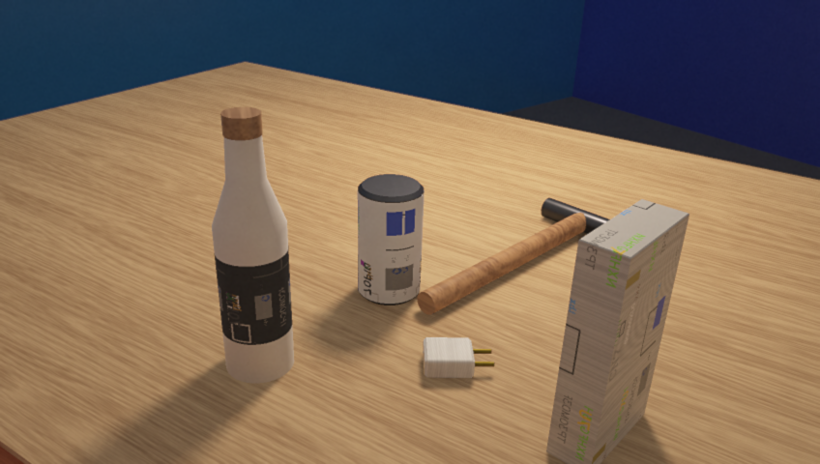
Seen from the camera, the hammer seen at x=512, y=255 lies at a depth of seventy-eight centimetres.
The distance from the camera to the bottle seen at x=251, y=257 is fifty-six centimetres.
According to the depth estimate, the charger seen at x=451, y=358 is sixty-two centimetres from the camera.
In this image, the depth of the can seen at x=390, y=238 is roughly sixty-nine centimetres.
